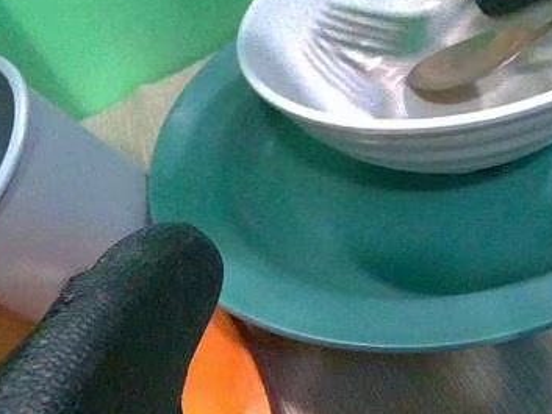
The 3D distance between the spot at pixel x=86, y=249 and the spot at pixel x=80, y=138 comes to 39 millimeters.
In this image, the depth of the spot at pixel x=80, y=138 is roughly 232 millimeters.
The spot at pixel x=333, y=277 is at a depth of 217 millimeters.
The spot at pixel x=233, y=347 is at a depth of 208 millimeters.
